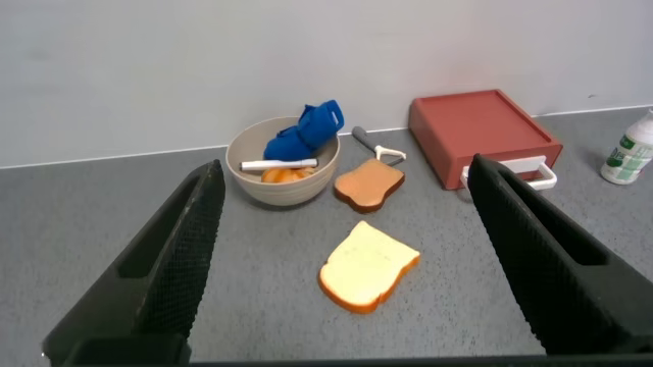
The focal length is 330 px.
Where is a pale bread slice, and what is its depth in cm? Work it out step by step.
Position in the image: (368, 267)
Opposite edges: (336, 302), (391, 237)
Span in the image = sqrt((391 - 336)^2 + (302 - 237)^2) = 85 px
Real span: about 10.3 cm
Distance from the camera = focal length * real span / span in the image = 330 * 10.3 / 85 = 40.0 cm
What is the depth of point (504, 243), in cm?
9.8
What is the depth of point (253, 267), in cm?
39.9
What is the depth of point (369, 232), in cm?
41.1
